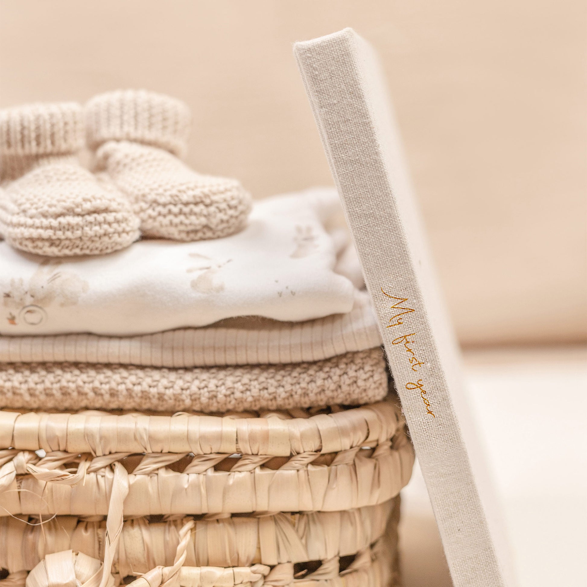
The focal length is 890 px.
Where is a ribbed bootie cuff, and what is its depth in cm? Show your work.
Location: (138, 119)
Opposite edges: (87, 114), (189, 125)
Size in the image = √((189 - 87)² + (125 - 114)²) = 103 px
Physical size ≈ 5.3 cm
Depth = focal length · physical size / size in the image = 890 · 5.3 / 103 = 45.8 cm
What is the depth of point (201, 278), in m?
0.385
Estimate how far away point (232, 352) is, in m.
0.385
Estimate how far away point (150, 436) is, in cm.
36.0
